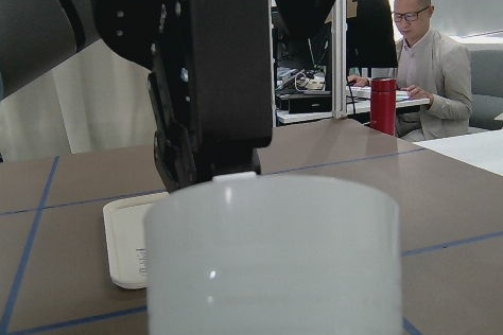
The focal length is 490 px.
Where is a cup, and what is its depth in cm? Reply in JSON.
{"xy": [276, 320], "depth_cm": 13.4}
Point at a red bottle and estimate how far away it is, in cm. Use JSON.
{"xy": [382, 98], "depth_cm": 127.0}
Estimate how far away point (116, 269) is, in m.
0.628
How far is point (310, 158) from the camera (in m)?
1.067
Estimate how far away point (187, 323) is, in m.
0.144
